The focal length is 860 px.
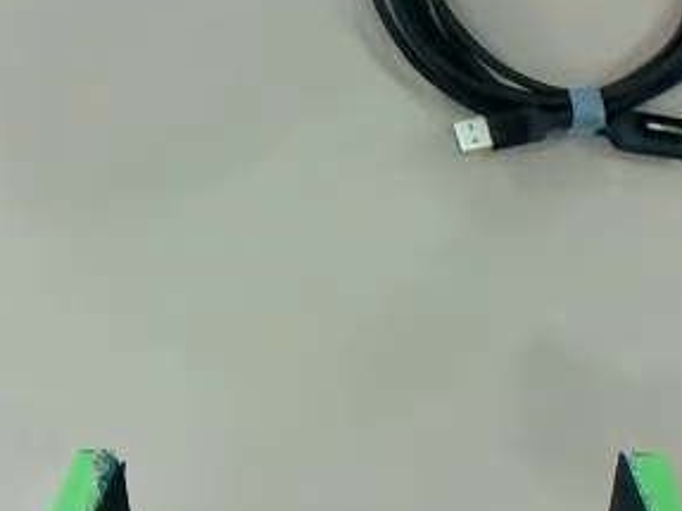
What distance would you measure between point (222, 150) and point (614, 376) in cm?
17.9

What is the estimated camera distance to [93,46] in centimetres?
35.3

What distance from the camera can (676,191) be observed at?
326 mm

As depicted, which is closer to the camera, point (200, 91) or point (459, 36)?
point (459, 36)

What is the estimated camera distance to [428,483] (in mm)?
321

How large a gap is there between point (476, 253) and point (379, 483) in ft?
0.317

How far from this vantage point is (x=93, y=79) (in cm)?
35.1

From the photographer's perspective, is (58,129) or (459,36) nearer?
(459,36)

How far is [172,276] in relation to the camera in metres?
0.338

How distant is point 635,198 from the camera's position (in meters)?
0.327

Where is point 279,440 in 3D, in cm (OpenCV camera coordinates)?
(-2.4, 7.2, 32.7)

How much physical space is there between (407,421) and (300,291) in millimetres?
65

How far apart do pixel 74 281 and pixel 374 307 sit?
4.83 inches

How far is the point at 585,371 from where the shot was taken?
32.1cm

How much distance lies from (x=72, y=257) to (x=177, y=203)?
5.0 centimetres

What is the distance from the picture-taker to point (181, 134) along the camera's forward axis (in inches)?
13.57

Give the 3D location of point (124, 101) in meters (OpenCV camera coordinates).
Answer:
(-0.090, -0.065, 0.348)

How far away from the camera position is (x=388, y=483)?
0.322 m

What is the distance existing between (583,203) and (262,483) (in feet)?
0.547

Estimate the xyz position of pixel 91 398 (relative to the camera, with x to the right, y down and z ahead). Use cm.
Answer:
(-10.1, 5.8, 33.5)
